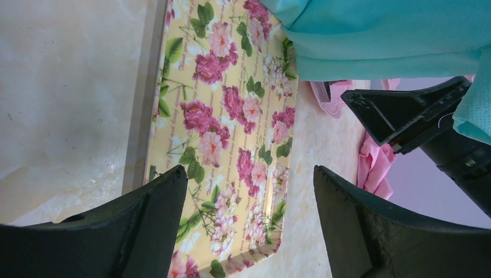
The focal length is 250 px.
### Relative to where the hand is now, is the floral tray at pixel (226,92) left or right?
left

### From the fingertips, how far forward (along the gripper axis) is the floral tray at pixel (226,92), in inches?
4.8

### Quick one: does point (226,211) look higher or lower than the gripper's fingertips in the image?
lower

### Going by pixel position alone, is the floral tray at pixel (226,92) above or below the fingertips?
above

